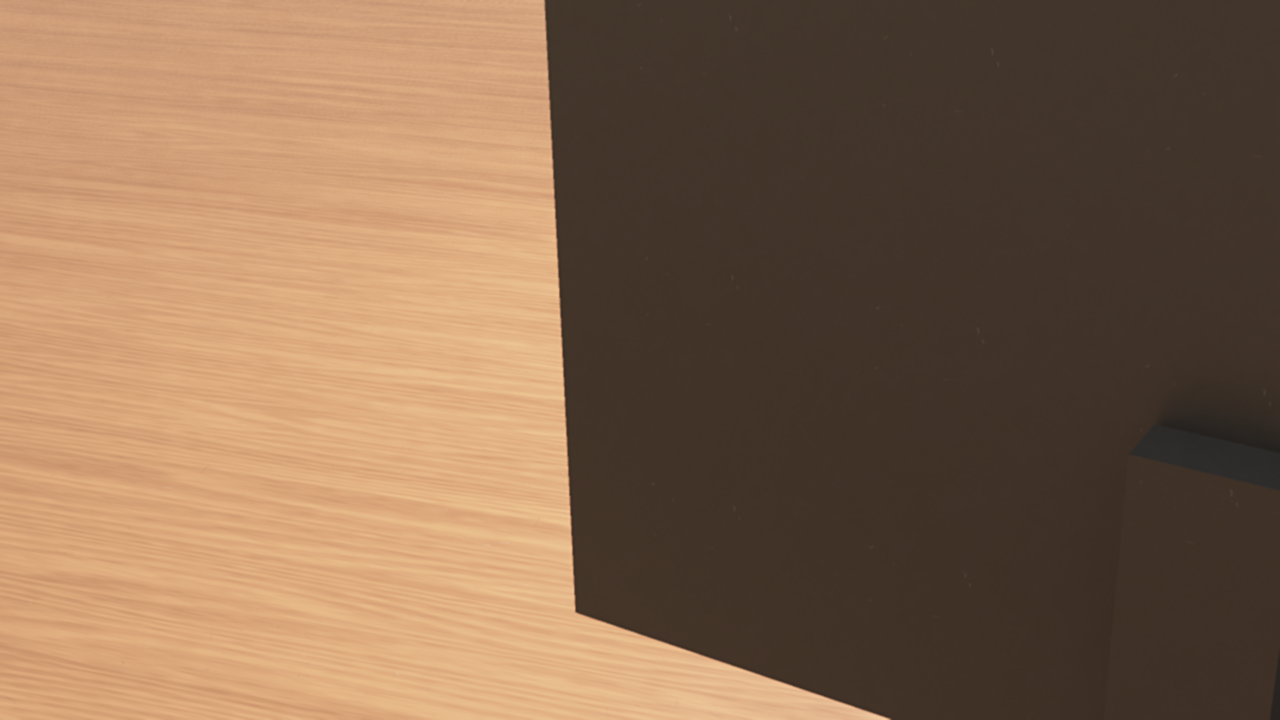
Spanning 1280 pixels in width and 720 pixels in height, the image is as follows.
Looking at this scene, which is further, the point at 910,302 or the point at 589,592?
the point at 589,592

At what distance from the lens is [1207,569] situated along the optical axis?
0.600 meters

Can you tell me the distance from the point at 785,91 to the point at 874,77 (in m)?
0.036

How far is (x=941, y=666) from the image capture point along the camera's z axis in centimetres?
70.9

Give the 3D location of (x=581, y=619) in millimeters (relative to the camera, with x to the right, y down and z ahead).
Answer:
(-33, 145, 1034)

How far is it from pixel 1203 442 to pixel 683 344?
0.676ft

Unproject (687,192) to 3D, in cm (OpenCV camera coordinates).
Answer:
(1.8, -6.3, 69.3)

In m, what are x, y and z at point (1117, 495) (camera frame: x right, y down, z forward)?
(0.165, 0.047, 0.639)

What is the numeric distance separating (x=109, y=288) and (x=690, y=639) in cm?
87.2

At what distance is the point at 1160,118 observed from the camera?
581 millimetres

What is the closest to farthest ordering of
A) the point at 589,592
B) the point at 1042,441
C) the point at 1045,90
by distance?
the point at 1045,90
the point at 1042,441
the point at 589,592

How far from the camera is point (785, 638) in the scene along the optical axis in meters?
0.748

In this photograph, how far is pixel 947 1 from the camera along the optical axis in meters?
0.606

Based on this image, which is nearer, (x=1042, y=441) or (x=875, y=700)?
(x=1042, y=441)

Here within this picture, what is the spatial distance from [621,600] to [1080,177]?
292mm

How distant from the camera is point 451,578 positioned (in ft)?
3.536

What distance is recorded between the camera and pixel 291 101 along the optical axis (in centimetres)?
197.0

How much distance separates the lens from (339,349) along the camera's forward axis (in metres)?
1.379

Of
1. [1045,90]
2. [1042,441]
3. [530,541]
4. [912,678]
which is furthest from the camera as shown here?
[530,541]

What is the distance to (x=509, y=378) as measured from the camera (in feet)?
4.345

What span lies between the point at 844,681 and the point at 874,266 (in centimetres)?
18.1

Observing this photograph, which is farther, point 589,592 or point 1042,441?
point 589,592

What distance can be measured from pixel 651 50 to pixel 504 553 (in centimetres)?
48.9
